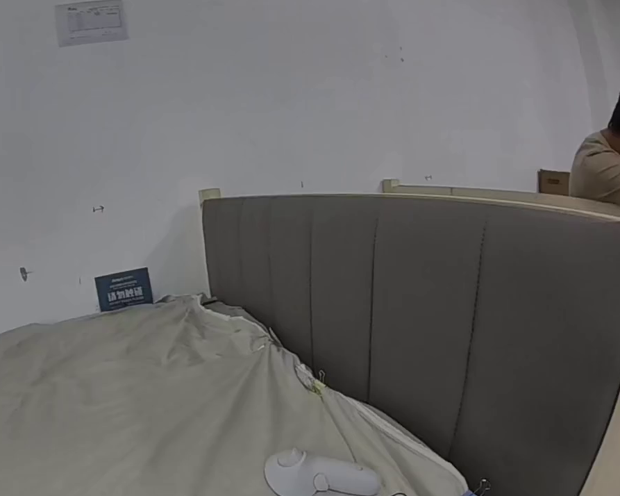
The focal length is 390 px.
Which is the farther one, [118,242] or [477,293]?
[118,242]

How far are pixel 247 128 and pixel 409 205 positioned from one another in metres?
1.020

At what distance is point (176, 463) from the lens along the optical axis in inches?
16.49

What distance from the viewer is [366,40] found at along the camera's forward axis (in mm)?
1641

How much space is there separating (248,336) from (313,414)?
0.913ft

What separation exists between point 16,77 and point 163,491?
4.024 ft

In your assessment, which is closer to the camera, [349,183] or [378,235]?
[378,235]

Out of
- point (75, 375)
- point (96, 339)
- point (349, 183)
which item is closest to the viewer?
point (75, 375)

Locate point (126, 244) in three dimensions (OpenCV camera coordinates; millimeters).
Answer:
(-575, -24, 1160)

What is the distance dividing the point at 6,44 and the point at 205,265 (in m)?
1.005

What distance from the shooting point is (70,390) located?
58.8cm

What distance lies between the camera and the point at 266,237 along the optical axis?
79.6 centimetres

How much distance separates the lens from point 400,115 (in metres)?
1.772

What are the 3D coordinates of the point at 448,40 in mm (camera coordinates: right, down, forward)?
(802, -1110, 1940)

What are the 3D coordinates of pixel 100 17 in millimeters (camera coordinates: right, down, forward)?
(-597, -797, 1051)

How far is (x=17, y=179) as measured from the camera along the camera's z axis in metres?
0.953

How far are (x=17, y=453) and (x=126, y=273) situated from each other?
0.818 meters

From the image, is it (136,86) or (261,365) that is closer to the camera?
(261,365)

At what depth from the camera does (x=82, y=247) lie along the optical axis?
1081 millimetres

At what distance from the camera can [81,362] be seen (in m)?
0.704

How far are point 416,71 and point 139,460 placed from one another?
76.57 inches

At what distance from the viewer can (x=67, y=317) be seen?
3.484 feet

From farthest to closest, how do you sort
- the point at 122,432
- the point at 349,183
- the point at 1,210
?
the point at 349,183, the point at 1,210, the point at 122,432
